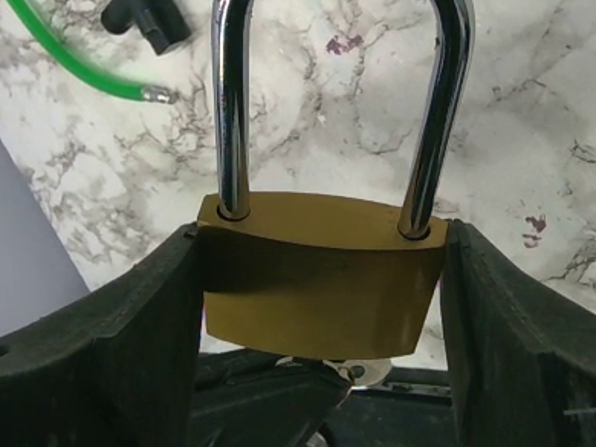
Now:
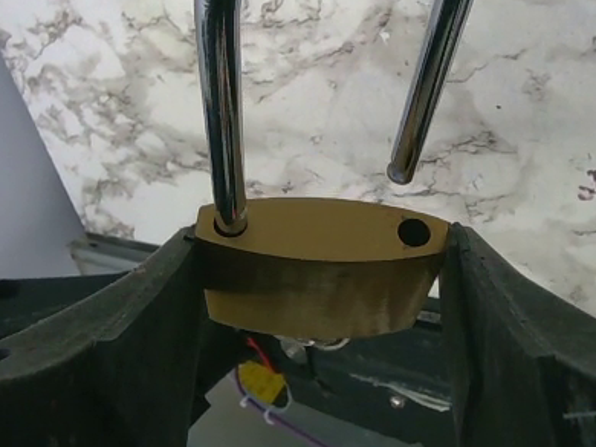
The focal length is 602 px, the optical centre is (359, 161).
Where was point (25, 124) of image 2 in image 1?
[57, 249]
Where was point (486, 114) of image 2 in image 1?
hidden
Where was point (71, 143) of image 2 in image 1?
[96, 262]
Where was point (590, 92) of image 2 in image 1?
[505, 141]
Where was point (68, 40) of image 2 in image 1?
[77, 167]
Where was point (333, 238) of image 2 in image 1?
moved
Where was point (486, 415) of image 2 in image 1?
on the gripper
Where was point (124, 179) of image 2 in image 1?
hidden
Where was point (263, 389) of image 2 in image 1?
out of view
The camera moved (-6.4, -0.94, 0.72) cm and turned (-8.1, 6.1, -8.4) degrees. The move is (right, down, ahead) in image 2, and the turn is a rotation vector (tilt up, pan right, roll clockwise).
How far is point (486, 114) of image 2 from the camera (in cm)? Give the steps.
In image 1: hidden, so can't triangulate
Depth ~ 31.0 cm
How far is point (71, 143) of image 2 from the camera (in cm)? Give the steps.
In image 1: (96, 262)
Lens distortion: small
With the camera's turn undone = (96, 262) rotated by (8.1, -6.1, 8.4) degrees = (12, 133)
Shift in x = 12 - 71 = -59 px
Pixels from centre = 12 - 359 = -347 px
Depth = (focal length * move right - pixels from centre * move ahead) / shift = (602 * (-6.4) - (-347) * 0.72) / (-59) = (-3852.8 - (-249.84)) / (-59) = -3602.96 / (-59) = 61.1 cm
